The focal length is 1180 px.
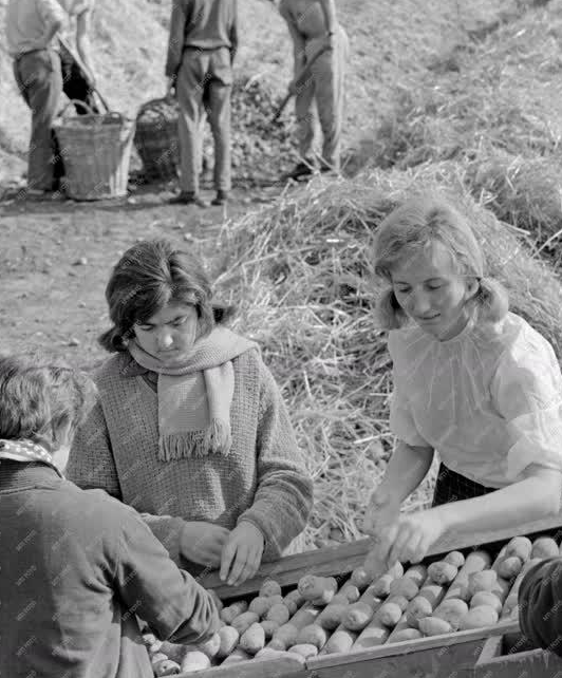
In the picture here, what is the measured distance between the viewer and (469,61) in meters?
11.8

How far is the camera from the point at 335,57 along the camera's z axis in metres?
9.30

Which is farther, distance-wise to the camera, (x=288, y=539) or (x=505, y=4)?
(x=505, y=4)

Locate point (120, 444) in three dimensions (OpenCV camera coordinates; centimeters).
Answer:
(-41, 27, 307)

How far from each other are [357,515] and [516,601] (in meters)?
2.11

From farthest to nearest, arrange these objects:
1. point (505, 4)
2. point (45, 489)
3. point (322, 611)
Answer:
point (505, 4)
point (322, 611)
point (45, 489)

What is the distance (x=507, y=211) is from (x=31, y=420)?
4395mm

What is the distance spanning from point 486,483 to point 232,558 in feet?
2.11

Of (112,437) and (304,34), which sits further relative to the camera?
(304,34)

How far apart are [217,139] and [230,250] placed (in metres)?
3.00

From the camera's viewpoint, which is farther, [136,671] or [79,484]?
[79,484]

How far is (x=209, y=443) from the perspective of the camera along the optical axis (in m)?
3.02

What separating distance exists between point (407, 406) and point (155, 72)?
429 inches

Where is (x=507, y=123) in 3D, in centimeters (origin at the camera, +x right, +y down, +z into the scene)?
(152, -145, 794)

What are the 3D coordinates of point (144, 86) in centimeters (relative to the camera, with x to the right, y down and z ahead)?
(-148, -274, 1276)

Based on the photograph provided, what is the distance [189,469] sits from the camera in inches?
121

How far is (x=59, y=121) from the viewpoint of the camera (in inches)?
361

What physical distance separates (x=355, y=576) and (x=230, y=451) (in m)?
0.52

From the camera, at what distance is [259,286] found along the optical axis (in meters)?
5.59

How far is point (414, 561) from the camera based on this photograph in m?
2.50

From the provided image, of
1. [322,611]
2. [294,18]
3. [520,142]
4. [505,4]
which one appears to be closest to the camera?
[322,611]

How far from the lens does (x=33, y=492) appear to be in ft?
6.82

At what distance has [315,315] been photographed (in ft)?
17.6
